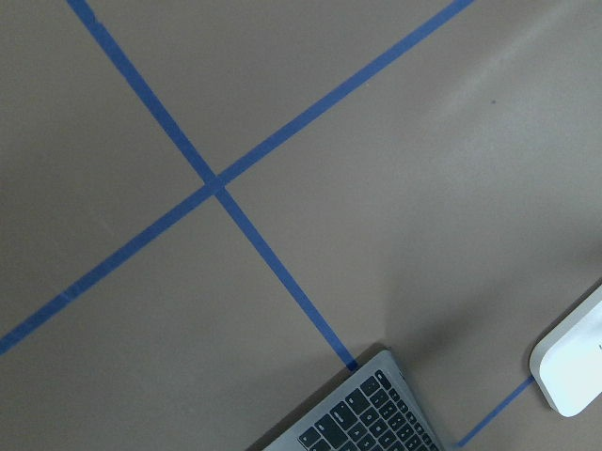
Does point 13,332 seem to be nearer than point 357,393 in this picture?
Yes

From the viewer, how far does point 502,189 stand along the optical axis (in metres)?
0.426

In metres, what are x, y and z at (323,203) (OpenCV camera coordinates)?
(0.019, -0.020, 0.372)

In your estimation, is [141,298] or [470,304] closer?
[141,298]

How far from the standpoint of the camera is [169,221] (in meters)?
0.337

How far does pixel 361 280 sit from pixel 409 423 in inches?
6.85

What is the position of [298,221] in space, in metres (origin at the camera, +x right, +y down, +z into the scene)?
(-0.002, -0.005, 0.369)

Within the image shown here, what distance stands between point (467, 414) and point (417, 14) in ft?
1.359

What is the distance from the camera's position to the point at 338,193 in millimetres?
374

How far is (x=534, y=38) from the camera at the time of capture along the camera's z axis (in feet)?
1.299

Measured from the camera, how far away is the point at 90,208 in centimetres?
31.7

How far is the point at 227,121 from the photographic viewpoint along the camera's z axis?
1.089 feet

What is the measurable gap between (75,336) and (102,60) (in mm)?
205

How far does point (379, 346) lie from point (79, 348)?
265 millimetres

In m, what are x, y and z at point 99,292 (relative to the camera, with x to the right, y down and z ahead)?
(-0.154, 0.050, 0.333)

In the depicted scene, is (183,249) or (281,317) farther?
(281,317)

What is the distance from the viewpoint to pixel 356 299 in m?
0.405

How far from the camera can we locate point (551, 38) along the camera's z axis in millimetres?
402

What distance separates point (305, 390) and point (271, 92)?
27.0cm

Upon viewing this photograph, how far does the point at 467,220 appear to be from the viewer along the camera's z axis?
422 millimetres

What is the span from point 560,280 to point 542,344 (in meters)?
0.075

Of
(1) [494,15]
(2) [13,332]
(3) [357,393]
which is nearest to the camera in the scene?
(2) [13,332]

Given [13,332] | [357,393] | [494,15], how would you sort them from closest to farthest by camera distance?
[13,332] → [494,15] → [357,393]
